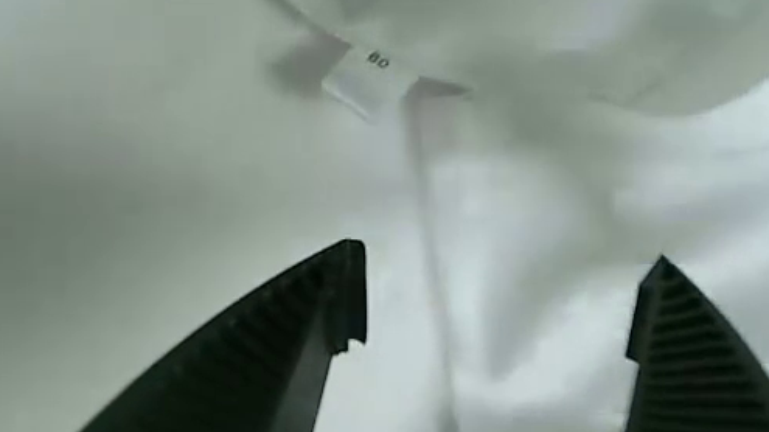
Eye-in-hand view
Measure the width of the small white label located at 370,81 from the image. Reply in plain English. About 0.6 inches, judging by the image.
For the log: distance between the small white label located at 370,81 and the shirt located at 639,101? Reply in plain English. Approximately 2.4 inches.
